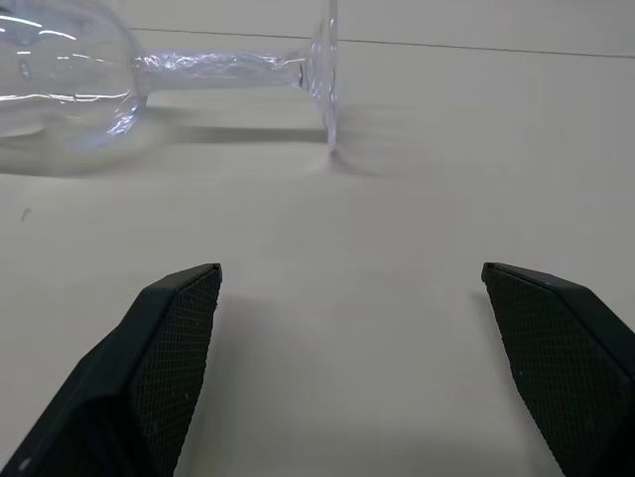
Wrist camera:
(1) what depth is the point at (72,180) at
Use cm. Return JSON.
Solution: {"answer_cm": 13.8}
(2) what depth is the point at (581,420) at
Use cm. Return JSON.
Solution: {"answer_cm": 6.5}
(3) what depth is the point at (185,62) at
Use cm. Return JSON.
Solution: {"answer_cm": 15.0}
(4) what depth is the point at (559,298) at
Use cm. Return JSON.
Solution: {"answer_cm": 7.1}
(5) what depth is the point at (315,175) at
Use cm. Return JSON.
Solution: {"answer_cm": 14.8}
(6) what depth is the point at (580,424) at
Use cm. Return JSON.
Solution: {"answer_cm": 6.5}
